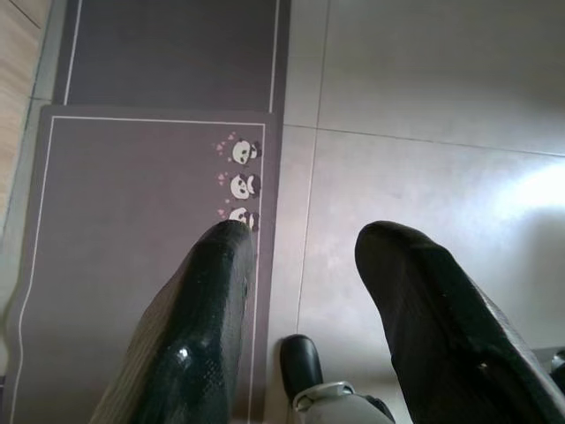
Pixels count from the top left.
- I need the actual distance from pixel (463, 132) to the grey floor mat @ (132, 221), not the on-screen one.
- 26.9 inches.
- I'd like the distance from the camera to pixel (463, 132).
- 28.3 inches.
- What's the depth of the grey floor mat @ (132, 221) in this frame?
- 26.7 inches.
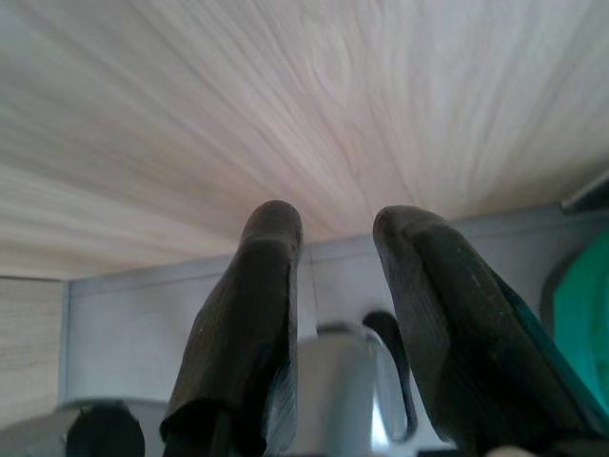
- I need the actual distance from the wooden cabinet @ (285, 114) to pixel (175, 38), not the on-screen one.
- 3.2 inches.
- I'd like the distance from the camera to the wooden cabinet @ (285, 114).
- 9.3 inches.
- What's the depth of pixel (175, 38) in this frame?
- 6.8 inches.
